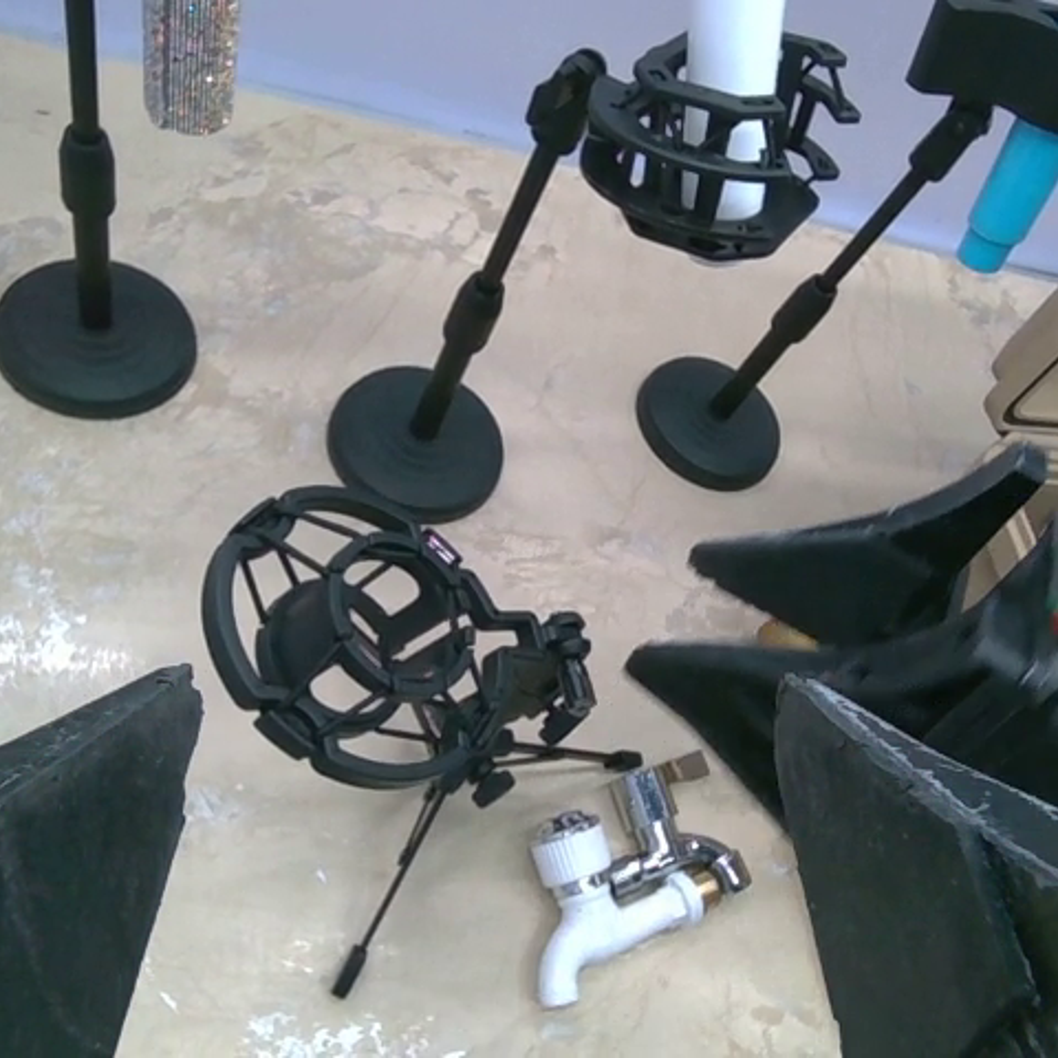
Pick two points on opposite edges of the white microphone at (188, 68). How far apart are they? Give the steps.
Real size ≈ 3.7 cm
Edge pixels: (144, 68), (234, 68)
Size in pixels = 234 - 144 = 90 px
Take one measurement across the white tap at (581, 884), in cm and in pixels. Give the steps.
Real size ≈ 7.3 cm
Edge pixels: (544, 827), (625, 950)
Size in pixels = sqrt((625 - 544)^2 + (950 - 827)^2) = 147 px
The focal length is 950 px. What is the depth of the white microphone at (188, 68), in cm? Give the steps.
Depth = focal length * real size / size in pixels = 950 * 3.7 / 90 = 39.1 cm
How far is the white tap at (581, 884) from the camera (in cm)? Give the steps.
Depth = focal length * real size / size in pixels = 950 * 7.3 / 147 = 47.2 cm
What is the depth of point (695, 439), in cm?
65.8
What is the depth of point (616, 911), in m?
0.474
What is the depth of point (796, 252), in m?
0.833
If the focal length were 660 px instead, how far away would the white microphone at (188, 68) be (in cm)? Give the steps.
Depth = focal length * real size / size in pixels = 660 * 3.7 / 90 = 27.1 cm
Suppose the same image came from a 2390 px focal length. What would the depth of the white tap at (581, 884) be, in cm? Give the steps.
Depth = focal length * real size / size in pixels = 2390 * 7.3 / 147 = 118.7 cm
